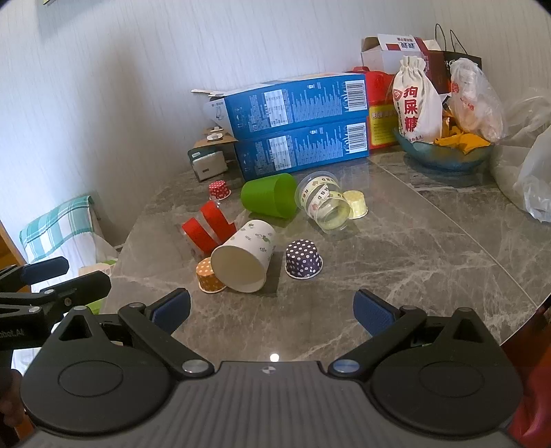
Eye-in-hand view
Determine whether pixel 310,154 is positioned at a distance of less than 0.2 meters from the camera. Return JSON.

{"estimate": false}

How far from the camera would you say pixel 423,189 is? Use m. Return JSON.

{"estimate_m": 0.413}

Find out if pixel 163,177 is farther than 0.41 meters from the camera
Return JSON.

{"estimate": true}

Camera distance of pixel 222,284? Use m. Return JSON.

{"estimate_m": 0.325}

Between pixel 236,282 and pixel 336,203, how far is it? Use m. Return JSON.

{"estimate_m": 0.173}

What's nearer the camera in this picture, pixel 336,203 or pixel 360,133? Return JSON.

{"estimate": "pixel 336,203"}

